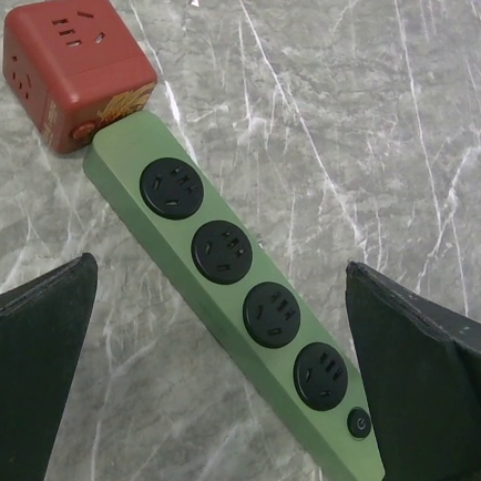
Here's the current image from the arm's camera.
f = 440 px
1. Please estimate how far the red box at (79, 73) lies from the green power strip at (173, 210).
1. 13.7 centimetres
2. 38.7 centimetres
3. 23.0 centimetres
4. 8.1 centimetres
4
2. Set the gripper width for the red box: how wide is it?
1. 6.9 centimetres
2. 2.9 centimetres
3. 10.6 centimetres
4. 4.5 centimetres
1
